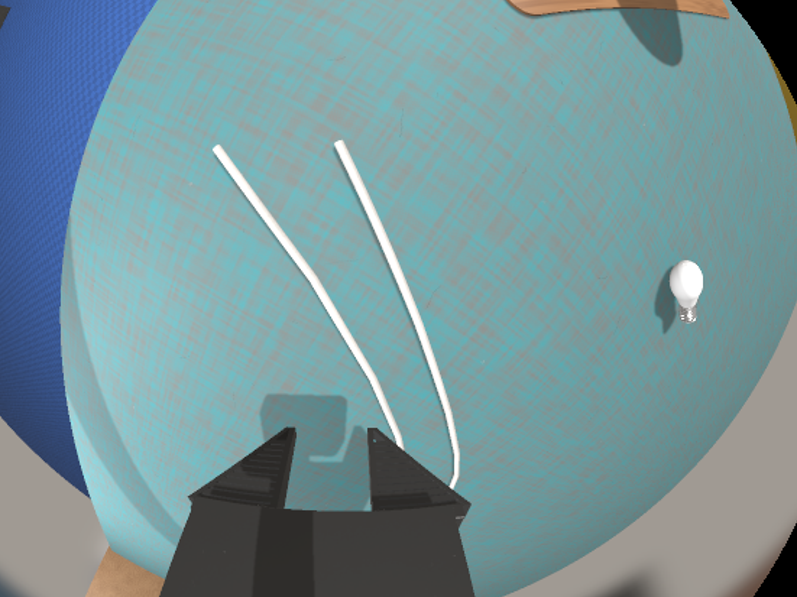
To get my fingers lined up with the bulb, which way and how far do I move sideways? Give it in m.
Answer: right 0.197 metres
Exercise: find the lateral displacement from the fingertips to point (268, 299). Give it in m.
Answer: left 0.028 metres
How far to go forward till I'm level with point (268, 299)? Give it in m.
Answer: 0.028 metres
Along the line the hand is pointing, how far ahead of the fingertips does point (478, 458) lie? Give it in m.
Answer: 0.027 metres
